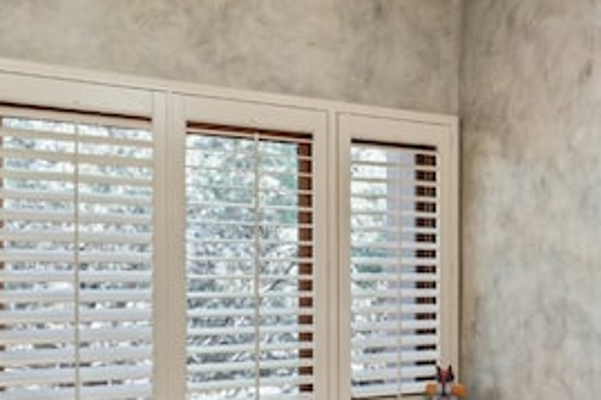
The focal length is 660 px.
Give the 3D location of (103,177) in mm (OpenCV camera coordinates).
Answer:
(-708, -66, 2652)

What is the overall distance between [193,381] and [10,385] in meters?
0.63

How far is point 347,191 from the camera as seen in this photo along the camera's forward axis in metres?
2.95

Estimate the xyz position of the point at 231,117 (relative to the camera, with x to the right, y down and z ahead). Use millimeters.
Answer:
(-262, -322, 2861)

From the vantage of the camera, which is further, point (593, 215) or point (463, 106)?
point (463, 106)

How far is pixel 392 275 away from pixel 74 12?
5.30ft

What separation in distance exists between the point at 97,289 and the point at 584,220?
1809 millimetres

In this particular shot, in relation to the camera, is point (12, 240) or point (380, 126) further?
point (380, 126)

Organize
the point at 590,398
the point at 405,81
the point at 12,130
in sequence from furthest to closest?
the point at 405,81 > the point at 12,130 > the point at 590,398

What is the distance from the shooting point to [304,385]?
2.80m

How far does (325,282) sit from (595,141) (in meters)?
1.24

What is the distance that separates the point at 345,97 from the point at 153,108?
824 millimetres

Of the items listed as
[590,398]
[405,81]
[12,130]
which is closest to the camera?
[590,398]

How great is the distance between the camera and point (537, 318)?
250 centimetres

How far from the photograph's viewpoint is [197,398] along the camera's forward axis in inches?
106

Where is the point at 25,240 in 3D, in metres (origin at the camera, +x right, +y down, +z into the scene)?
(-0.95, 0.16, 2.54)

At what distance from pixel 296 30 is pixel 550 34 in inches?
42.6

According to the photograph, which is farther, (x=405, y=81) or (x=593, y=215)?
(x=405, y=81)

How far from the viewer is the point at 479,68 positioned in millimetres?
3075

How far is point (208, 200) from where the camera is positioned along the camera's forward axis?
9.13 feet

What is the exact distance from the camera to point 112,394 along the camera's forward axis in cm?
255

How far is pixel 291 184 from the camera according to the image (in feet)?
9.57

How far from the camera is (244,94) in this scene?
2.88 m
